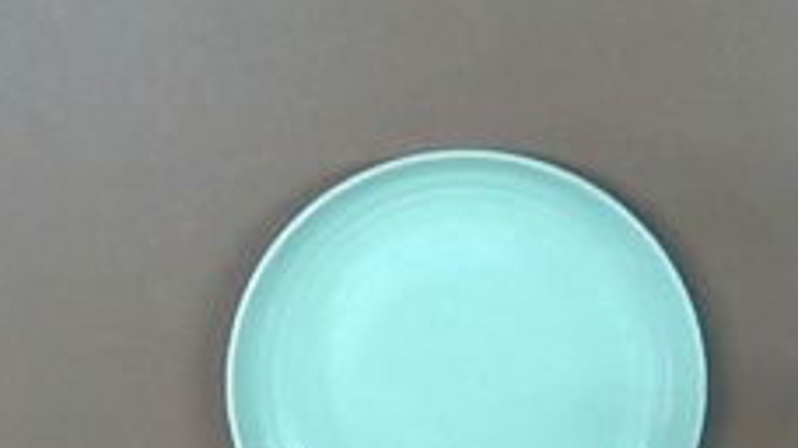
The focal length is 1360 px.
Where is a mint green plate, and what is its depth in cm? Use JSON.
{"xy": [467, 348], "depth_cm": 58.4}
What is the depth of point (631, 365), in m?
0.583
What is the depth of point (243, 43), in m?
0.565
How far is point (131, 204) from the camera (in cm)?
57.7
